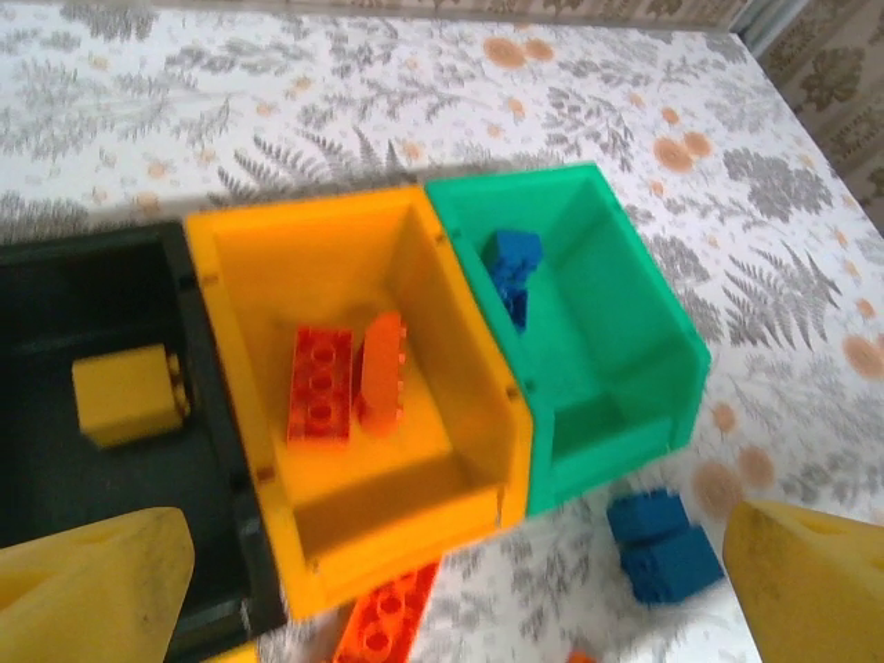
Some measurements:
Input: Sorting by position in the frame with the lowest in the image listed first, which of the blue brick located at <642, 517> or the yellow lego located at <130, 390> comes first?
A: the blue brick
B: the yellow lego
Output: A
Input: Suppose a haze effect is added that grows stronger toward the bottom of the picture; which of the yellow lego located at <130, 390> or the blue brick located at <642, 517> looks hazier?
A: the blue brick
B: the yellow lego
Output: A
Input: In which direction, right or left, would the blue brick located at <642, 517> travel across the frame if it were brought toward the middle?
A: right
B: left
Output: B
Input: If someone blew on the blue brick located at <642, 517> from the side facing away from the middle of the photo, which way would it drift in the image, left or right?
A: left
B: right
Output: A
